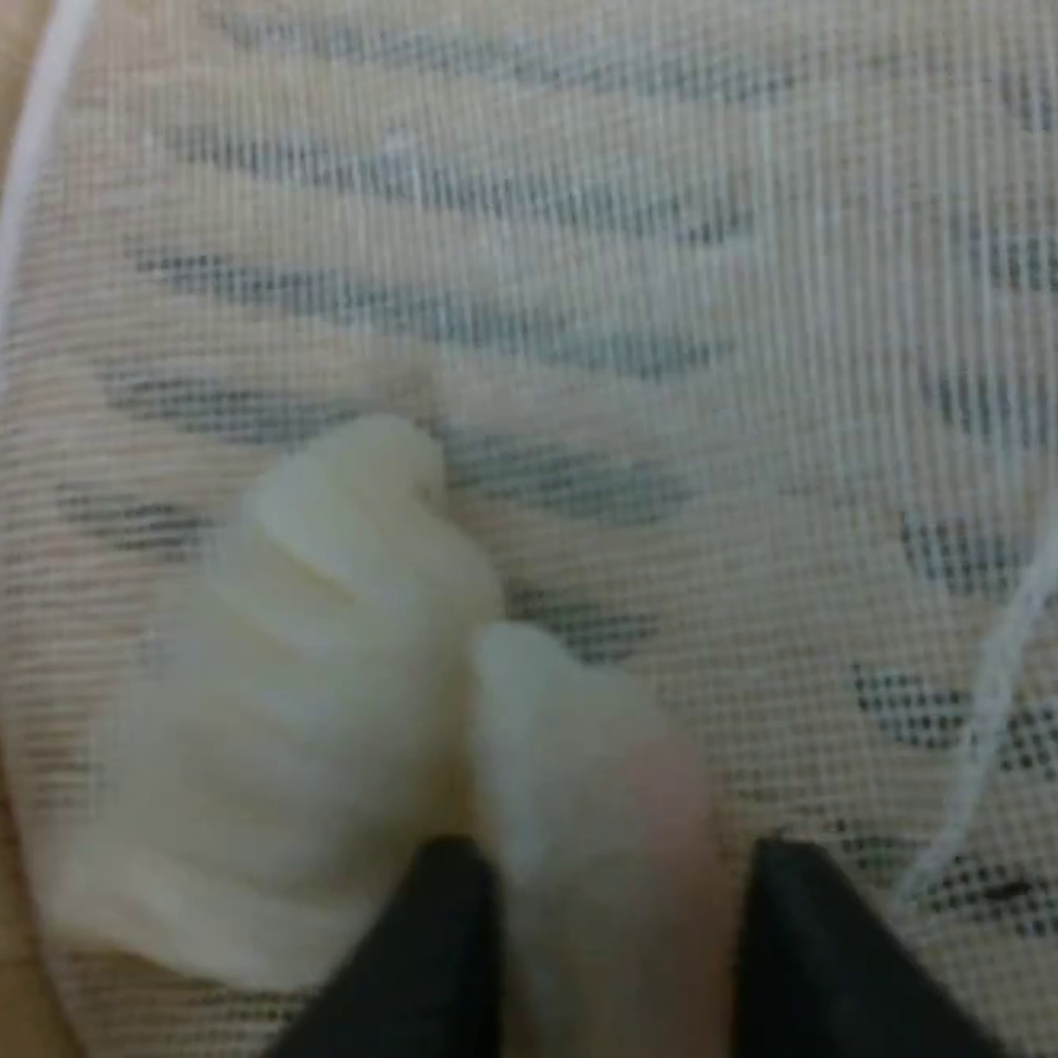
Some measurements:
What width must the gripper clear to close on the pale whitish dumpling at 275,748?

2.8 cm

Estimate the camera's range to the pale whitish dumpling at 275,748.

11.8 cm

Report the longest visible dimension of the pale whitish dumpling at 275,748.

5.0 cm

